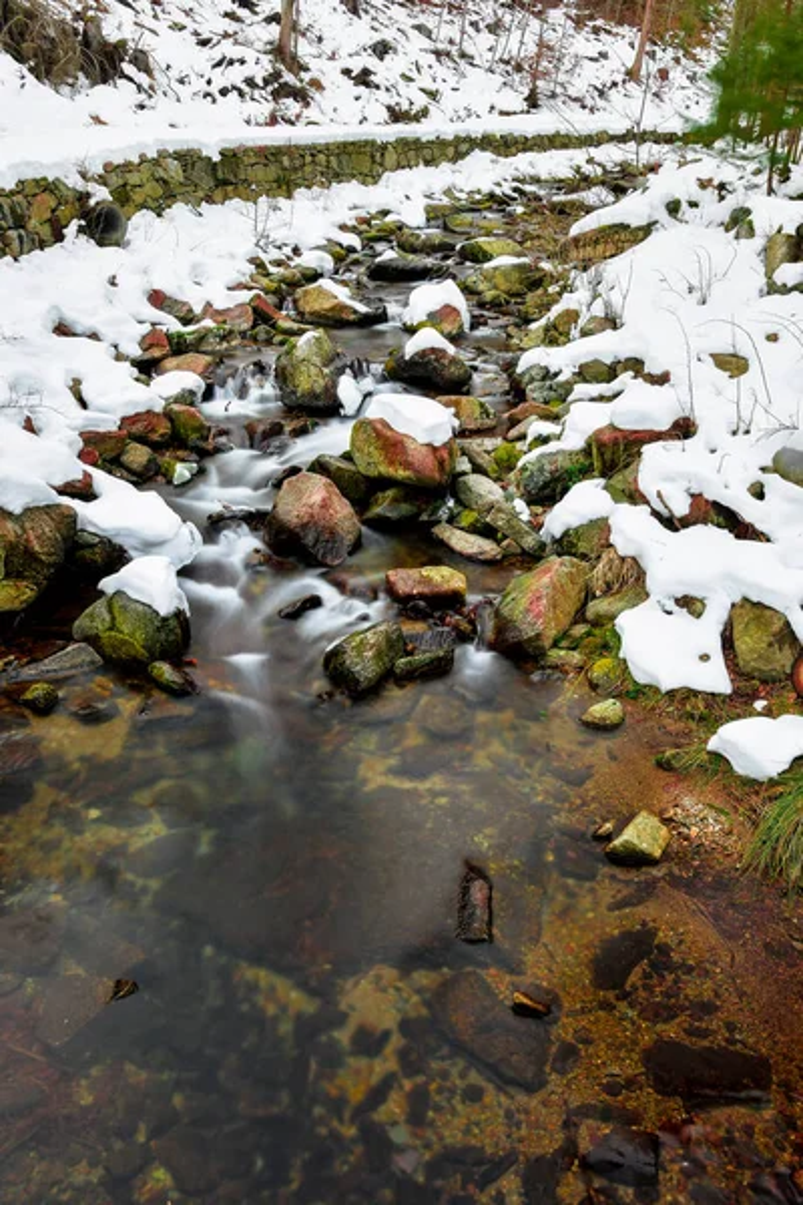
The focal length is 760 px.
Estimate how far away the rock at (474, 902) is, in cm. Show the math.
Endpoints: (474, 862), (474, 944)
Physical size: about 33.7 cm
Size in pixels = 944 - 862 = 82 px
Distance from the camera = focal length * physical size / size in pixels = 760 * 33.7 / 82 = 312.3 cm
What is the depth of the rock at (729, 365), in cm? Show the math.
Endpoints: (713, 364), (749, 364)
Physical size: about 26.7 cm
Size in pixels = 749 - 713 = 36 px
Distance from the camera = focal length * physical size / size in pixels = 760 * 26.7 / 36 = 563.7 cm
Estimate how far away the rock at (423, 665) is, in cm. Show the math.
Endpoints: (393, 669), (453, 661)
Physical size: about 35.5 cm
Size in pixels = sqrt((453 - 393)^2 + (669 - 661)^2) = 61 px
Distance from the camera = focal length * physical size / size in pixels = 760 * 35.5 / 61 = 442.3 cm
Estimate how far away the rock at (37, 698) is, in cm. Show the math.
Endpoints: (19, 698), (59, 698)
Physical size: about 20.9 cm
Size in pixels = 59 - 19 = 40 px
Distance from the camera = focal length * physical size / size in pixels = 760 * 20.9 / 40 = 397.1 cm
